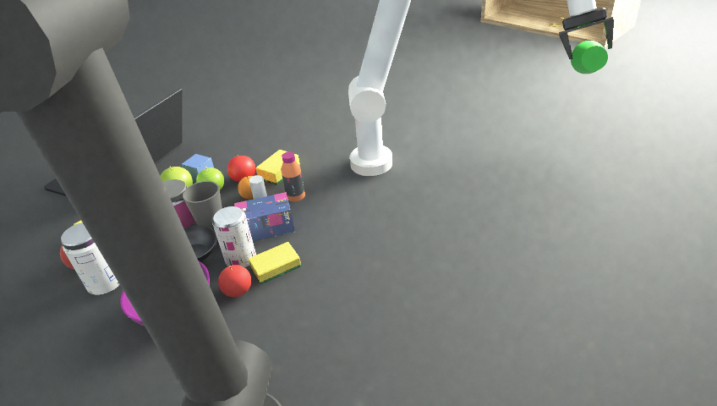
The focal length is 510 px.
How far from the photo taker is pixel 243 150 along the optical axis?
1.454 metres

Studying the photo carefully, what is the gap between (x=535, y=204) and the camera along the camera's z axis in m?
1.167

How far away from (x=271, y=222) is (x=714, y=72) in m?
1.471

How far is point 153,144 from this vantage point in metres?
1.372

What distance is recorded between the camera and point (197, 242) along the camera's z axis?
1143mm

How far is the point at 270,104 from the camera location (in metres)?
1.675

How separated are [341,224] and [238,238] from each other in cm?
24.7

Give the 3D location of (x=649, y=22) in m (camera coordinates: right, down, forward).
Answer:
(1.129, -0.700, 1.985)

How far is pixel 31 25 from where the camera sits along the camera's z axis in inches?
13.08

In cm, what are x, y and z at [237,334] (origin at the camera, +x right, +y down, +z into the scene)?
(-22.2, 24.1, 93.8)

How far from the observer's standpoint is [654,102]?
1.490m

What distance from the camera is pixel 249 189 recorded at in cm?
122.9

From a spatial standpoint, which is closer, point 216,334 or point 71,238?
point 216,334

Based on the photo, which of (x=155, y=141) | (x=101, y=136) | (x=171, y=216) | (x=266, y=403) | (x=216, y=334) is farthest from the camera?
(x=155, y=141)

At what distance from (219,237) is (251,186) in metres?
0.200

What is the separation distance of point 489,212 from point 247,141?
0.735m

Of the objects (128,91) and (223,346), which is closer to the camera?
(223,346)
